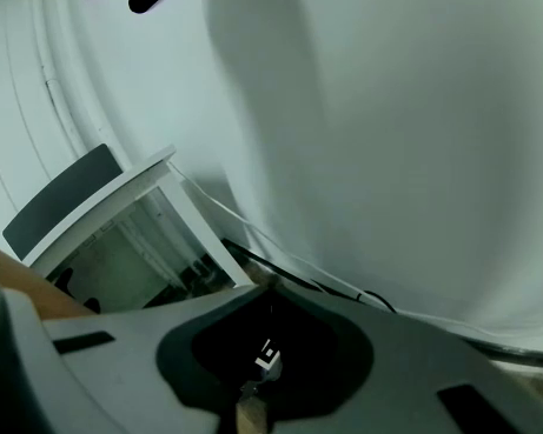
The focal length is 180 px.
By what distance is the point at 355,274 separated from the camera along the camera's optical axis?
1.506ft

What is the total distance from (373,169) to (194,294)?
119.9cm

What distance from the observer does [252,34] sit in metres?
0.194

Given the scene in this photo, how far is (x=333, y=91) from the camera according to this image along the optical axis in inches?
7.75

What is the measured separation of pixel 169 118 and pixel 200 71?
1.325ft

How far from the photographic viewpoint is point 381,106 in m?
0.173

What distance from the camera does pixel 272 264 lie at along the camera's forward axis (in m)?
0.906

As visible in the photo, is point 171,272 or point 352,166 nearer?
point 352,166

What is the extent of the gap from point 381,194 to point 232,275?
1.835ft

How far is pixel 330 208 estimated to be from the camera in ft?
1.183

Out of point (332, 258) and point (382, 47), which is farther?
point (332, 258)

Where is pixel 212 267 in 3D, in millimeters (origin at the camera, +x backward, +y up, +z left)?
(-1193, -353, 404)

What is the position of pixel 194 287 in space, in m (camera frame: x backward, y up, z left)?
(-1.118, -0.477, 0.508)

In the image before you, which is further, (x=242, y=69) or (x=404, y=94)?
(x=242, y=69)

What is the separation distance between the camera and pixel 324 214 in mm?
387

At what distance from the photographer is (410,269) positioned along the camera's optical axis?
30.6 cm

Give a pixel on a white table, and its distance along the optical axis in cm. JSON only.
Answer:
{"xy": [123, 207], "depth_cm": 37.6}

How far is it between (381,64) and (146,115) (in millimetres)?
1112
